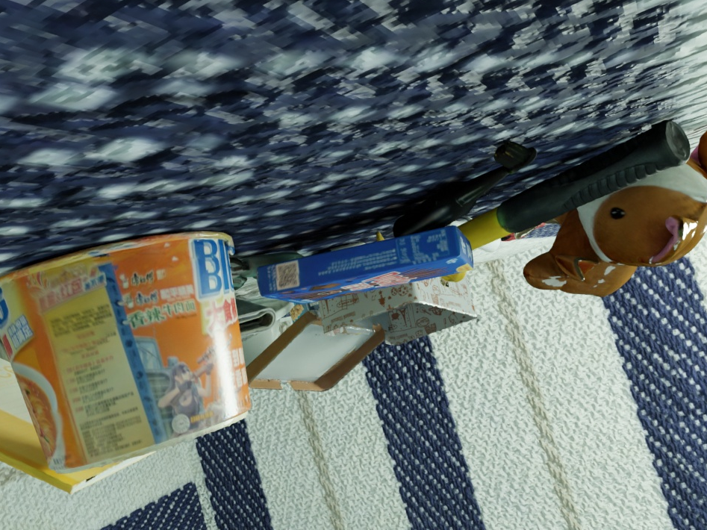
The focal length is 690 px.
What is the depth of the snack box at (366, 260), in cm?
54.2
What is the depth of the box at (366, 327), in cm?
85.0
